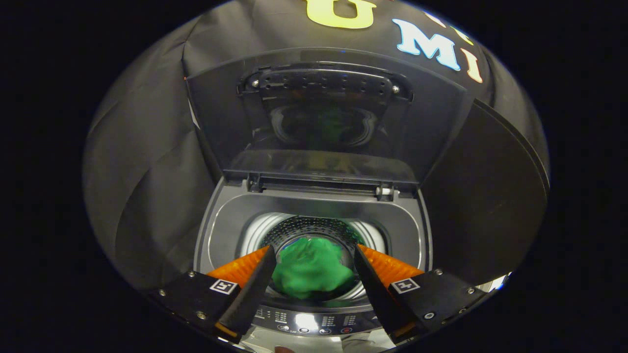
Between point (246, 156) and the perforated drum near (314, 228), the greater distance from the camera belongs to the perforated drum near (314, 228).
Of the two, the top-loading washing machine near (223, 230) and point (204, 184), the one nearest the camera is the top-loading washing machine near (223, 230).
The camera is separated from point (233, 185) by 28 centimetres.
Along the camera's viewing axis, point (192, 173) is 49 centimetres out.
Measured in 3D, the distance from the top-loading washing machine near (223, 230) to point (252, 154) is 16 centimetres.
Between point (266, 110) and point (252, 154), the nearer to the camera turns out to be point (266, 110).
